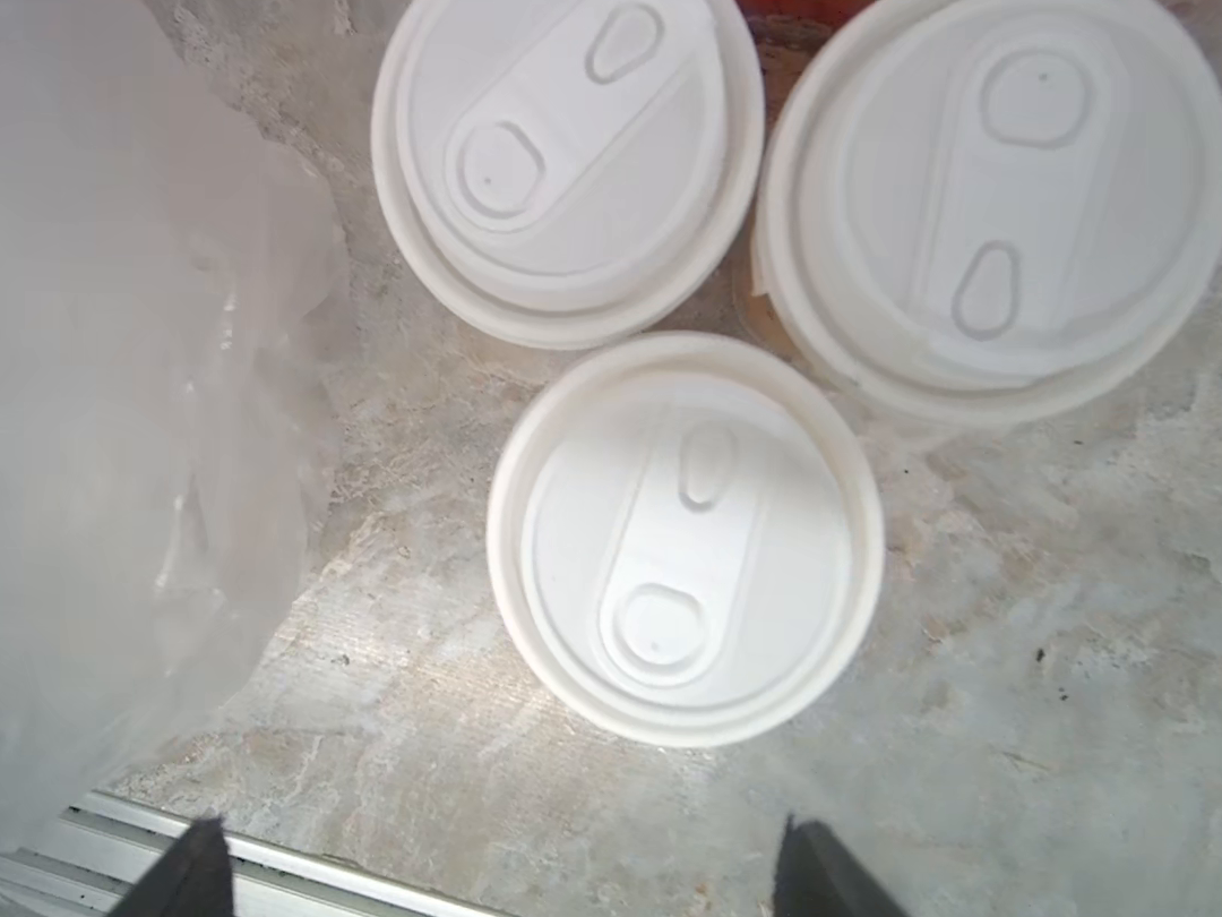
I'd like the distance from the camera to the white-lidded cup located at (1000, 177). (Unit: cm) Approximately 14.9 cm.
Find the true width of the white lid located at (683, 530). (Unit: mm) Around 88 mm across.
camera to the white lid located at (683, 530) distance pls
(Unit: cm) Close to 16.4 cm.
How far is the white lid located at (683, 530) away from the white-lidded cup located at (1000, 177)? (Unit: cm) Just about 9.0 cm.
